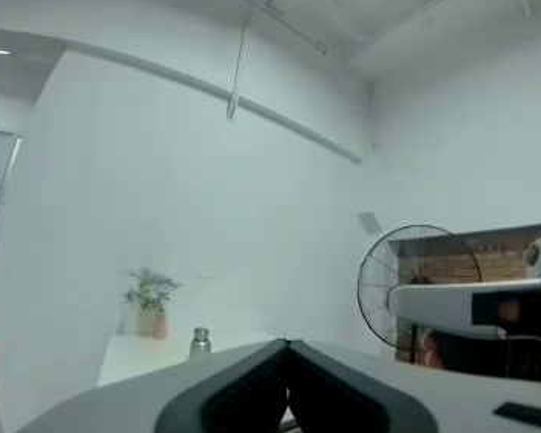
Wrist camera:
Can you tell how far pixel [227, 179] is from the camera? I need it in cm. Answer in JSON.
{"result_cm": 131}
So which is further, pixel [484, 222] or the bottle @ [201, 342]? Answer in JSON.
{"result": "pixel [484, 222]"}
Checking: how far is pixel [304, 145] from my camera right now? I need it in cm. Answer in JSON.
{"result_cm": 169}
How far is pixel [70, 271] from me, looking through this camera? I need it in cm. Answer in JSON.
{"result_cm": 83}
